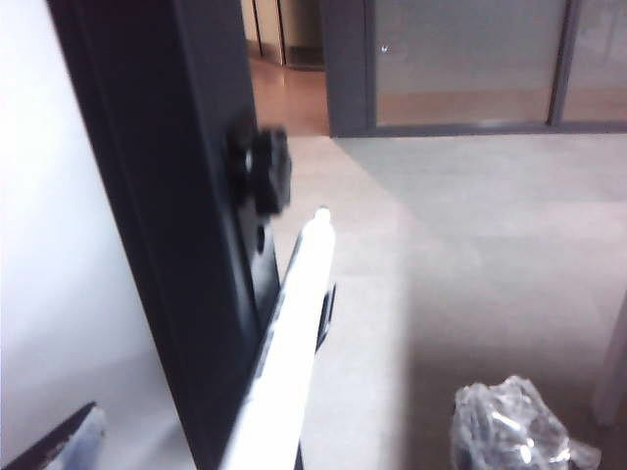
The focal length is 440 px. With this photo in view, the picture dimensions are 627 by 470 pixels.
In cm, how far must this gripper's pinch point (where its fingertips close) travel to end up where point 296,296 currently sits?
4.2

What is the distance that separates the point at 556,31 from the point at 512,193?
0.922 metres

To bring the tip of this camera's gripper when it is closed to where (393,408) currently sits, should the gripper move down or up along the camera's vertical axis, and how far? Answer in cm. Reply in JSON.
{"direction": "down", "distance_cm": 40.3}

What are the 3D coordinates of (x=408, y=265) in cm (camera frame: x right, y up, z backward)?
(32.4, -11.8, -162.2)

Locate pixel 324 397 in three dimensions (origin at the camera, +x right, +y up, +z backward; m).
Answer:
(0.015, -0.430, -1.175)

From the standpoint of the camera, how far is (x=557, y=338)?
1.257 meters

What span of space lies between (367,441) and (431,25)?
6.833 ft

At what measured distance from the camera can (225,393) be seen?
0.464ft

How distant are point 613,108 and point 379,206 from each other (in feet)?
4.815

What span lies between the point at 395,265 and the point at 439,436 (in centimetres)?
68.3

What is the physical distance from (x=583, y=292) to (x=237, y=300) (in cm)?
155.9

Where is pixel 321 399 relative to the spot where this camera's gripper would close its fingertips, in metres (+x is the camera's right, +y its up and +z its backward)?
(0.016, -0.398, -1.070)

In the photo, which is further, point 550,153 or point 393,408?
point 550,153

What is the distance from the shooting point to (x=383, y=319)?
4.584 ft

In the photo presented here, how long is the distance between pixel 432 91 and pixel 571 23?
733mm

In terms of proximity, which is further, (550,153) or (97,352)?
(550,153)

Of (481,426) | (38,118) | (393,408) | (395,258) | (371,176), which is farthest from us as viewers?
(371,176)

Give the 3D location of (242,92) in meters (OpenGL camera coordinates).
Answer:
(-0.018, 0.034, -0.106)

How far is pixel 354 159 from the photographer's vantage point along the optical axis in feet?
8.204

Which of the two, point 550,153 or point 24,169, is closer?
point 24,169

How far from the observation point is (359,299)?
1.490 meters

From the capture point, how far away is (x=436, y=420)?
42.49 inches

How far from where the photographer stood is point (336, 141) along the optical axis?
2779 millimetres

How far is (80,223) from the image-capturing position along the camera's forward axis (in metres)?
0.136

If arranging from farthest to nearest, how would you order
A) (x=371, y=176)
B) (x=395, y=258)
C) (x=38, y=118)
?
(x=371, y=176) > (x=395, y=258) > (x=38, y=118)

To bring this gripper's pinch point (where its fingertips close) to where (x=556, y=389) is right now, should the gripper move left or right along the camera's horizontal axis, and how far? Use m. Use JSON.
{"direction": "right", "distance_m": 0.600}

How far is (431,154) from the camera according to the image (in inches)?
97.84
